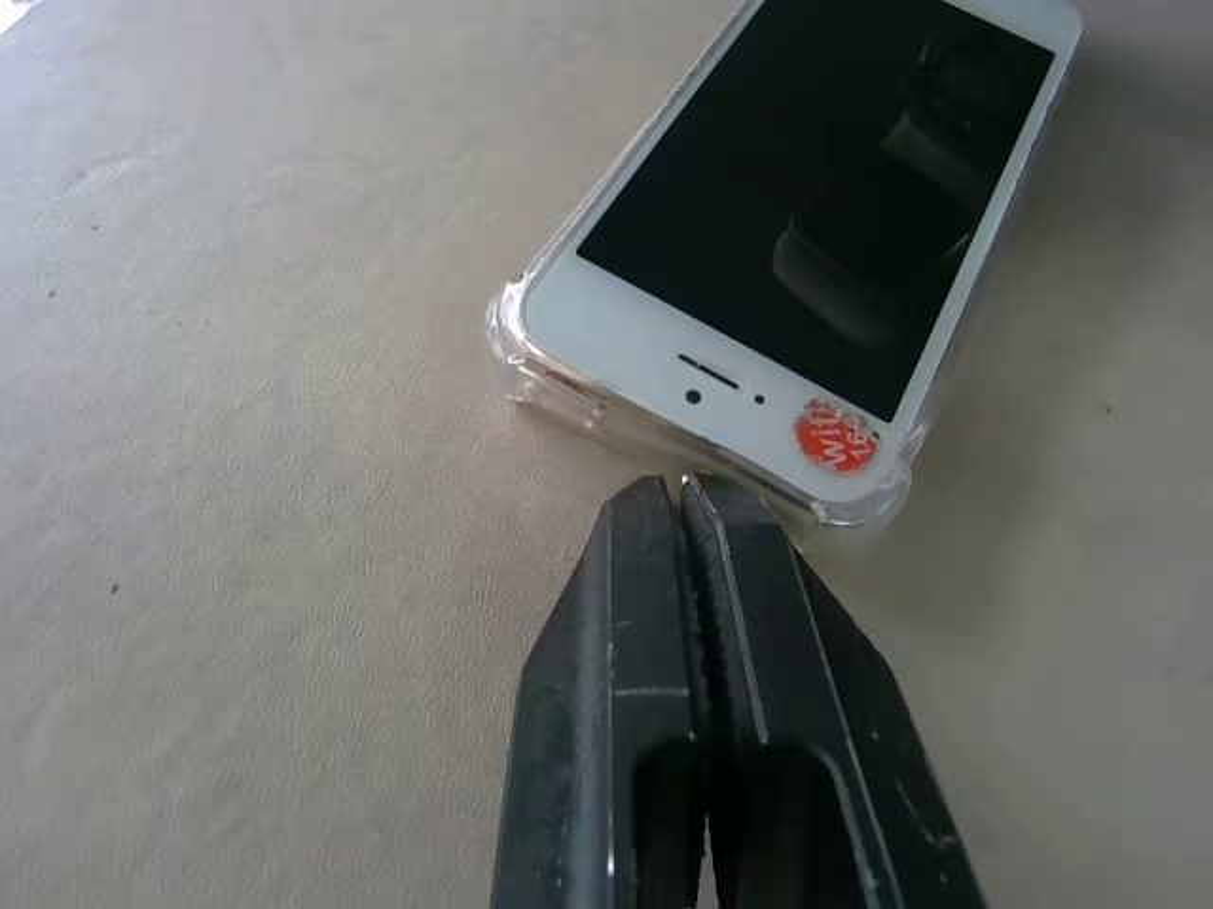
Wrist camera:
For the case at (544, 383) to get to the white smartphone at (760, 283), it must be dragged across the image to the right.
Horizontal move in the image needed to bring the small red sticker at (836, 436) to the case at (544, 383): left.
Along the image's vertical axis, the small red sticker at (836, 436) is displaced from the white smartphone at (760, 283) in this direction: down.
